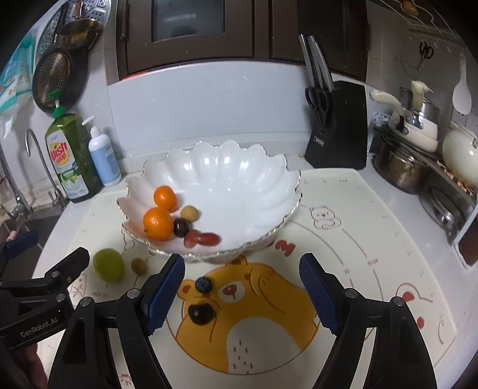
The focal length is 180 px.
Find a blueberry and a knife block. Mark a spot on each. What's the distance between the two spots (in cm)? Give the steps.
Blueberry: pixel (204, 284), depth ≈ 20.1 cm
Knife block: pixel (337, 126), depth ≈ 33.7 cm
Offset in the image plane ≈ 36.9 cm
Depth offset = 33.7 - 20.1 = 13.6 cm
Distance = √(offset in the image plane² + depth offset²) = √(36.9² + 13.6²) = 39.3 cm
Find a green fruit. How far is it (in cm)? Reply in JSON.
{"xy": [108, 264], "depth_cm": 18.3}
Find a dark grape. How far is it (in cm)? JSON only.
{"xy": [200, 314], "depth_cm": 16.4}
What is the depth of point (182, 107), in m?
0.374
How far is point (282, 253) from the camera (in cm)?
24.8
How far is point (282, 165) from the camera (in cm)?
31.2
